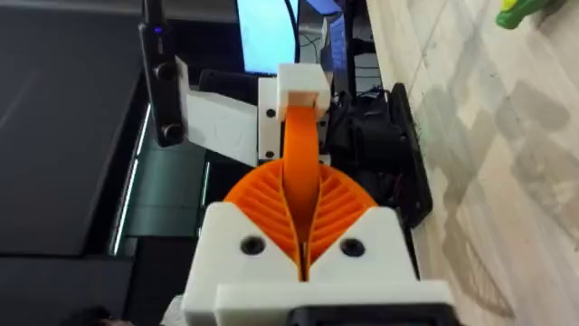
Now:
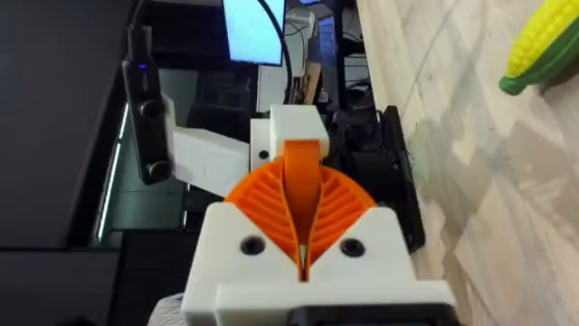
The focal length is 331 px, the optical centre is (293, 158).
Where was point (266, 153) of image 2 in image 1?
[273, 112]
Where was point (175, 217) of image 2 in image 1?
[189, 231]
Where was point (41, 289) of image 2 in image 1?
[57, 295]
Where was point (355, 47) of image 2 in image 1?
[365, 47]
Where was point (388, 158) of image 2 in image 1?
[395, 130]
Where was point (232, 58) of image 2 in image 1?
[246, 69]
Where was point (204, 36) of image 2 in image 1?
[220, 52]
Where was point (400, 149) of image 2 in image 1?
[407, 122]
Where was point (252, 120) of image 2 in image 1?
[260, 81]
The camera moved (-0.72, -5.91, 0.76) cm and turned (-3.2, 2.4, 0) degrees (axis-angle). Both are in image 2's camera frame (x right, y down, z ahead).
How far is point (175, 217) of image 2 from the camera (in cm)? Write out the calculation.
Match in image 1: (189, 231)
Lens distortion: small
Corrected for the turn = (189, 231) rotated by (3.2, -2.4, 0) degrees = (175, 213)
Shift in y = 213 - 217 = -4 px, too small to triangulate
Depth ~ 421.4 cm
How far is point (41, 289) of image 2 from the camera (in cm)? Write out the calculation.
Match in image 1: (57, 295)
Lens distortion: small
Corrected for the turn = (57, 295) rotated by (3.2, -2.4, 0) degrees = (41, 278)
Shift in y = 278 - 289 = -11 px
Pixels from centre = 278 - 158 = 120 px
Depth = (focal length * move down - pixels from centre * move ahead) / shift = (331 * (-5.91) - 120 * 0.76) / (-11) = (-1956.21 - 91.2) / (-11) = -2047.41 / (-11) = 186.1 cm
